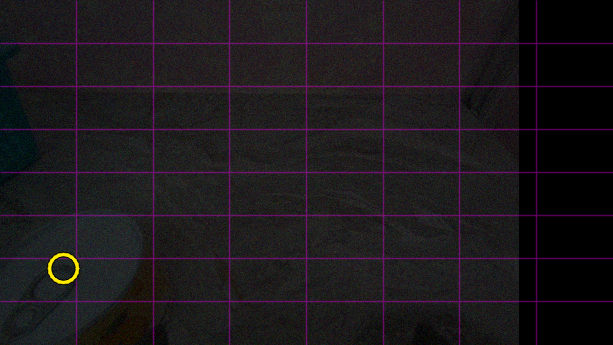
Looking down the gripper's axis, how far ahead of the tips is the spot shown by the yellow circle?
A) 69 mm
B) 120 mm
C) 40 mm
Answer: C) 40 mm
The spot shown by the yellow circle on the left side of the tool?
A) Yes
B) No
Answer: A) Yes
